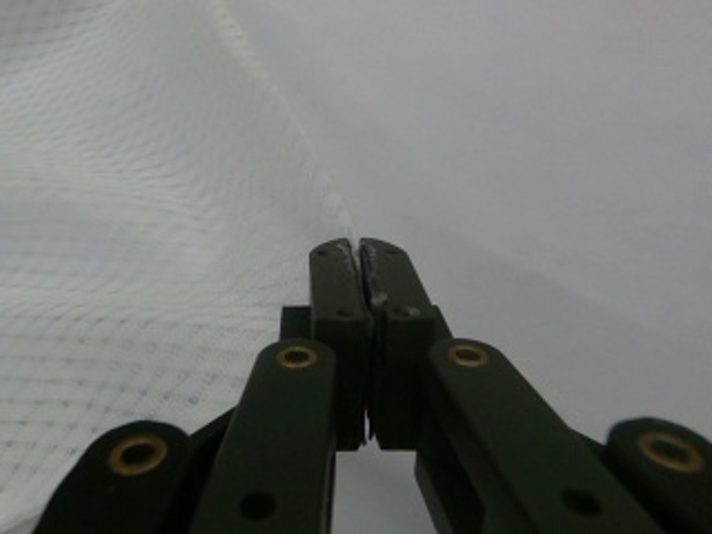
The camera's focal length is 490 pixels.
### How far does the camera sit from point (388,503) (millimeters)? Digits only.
126

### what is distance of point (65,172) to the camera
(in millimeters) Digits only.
182

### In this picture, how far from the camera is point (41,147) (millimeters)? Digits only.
191

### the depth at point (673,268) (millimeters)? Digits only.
151

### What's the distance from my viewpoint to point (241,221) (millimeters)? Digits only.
167

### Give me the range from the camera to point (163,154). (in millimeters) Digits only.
185

